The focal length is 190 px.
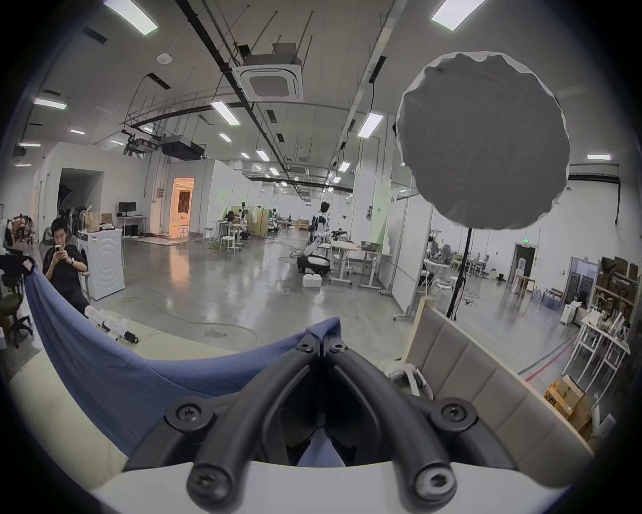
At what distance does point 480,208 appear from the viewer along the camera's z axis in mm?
655

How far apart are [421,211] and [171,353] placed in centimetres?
301.3

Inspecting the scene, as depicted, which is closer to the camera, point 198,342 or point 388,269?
point 198,342

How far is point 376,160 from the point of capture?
5.391 m

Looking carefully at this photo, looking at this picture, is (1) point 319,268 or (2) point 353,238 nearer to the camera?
(1) point 319,268

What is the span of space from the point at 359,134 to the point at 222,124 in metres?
4.879

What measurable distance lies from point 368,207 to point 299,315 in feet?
14.136

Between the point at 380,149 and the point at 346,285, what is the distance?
4.534m

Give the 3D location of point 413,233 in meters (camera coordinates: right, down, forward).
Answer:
(1.395, -0.361, 2.659)

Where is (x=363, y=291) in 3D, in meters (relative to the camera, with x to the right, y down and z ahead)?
(0.787, 0.639, 3.454)

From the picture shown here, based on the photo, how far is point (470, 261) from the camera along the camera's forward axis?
671.1cm

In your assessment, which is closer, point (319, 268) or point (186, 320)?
point (186, 320)

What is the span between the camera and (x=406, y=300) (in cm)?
257.4

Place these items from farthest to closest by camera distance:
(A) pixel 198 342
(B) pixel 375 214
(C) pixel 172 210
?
1. (C) pixel 172 210
2. (B) pixel 375 214
3. (A) pixel 198 342

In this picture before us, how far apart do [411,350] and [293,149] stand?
25.696 feet

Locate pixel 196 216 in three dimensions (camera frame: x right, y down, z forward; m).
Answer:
(-4.526, -1.498, 5.877)

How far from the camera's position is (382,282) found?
3895mm

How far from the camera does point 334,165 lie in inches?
264.68

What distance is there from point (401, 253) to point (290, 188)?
16.819 feet

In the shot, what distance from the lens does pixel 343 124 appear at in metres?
5.316

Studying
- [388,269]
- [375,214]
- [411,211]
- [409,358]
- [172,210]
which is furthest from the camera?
[172,210]

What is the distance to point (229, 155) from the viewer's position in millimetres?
6280

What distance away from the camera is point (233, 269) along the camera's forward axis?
12.089 ft
